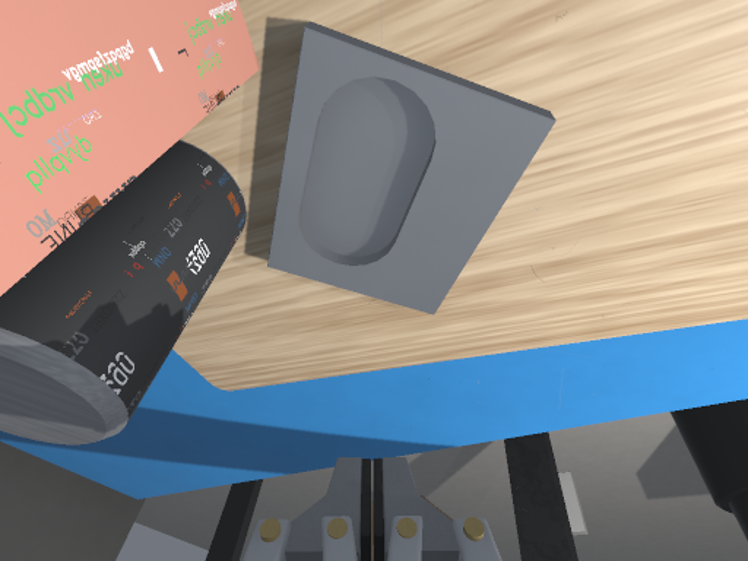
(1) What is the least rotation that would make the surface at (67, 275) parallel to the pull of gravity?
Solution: 0°
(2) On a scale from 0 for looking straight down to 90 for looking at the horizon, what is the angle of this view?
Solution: 43°
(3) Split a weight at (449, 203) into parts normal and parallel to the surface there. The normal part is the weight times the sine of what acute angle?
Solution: 90°
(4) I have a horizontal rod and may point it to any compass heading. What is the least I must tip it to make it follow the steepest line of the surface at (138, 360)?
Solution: 90°
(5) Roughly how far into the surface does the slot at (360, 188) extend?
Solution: 0.8 cm
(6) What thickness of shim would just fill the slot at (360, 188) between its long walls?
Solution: 5.1 cm
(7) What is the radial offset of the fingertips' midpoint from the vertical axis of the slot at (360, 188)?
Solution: 3.1 cm
